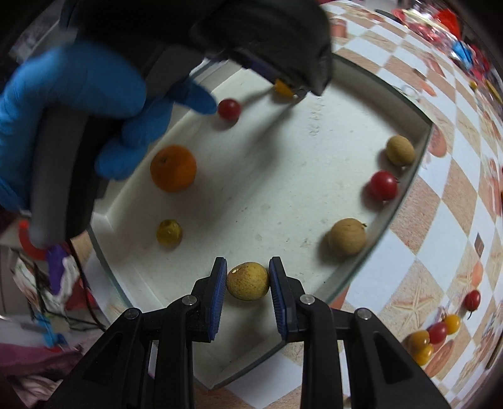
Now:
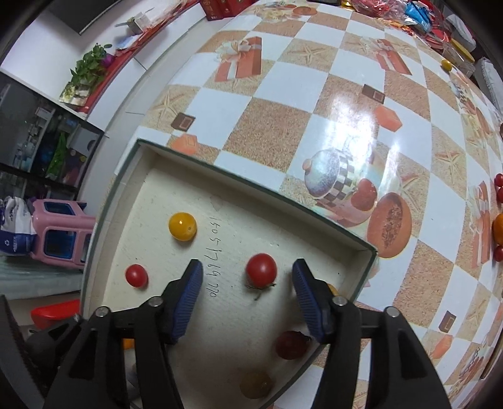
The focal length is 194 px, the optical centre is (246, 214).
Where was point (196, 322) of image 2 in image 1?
[266, 167]
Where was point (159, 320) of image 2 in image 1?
on the gripper
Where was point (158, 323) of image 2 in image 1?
on the gripper
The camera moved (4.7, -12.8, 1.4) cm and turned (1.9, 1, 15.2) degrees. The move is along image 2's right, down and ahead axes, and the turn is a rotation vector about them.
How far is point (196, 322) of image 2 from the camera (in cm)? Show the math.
In image 1: (266, 167)
Lens distortion: too large to triangulate
Depth ≈ 14.3 cm
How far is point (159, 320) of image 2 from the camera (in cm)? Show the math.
In image 1: it moves with the camera, so can't triangulate
Depth ≈ 6.9 cm
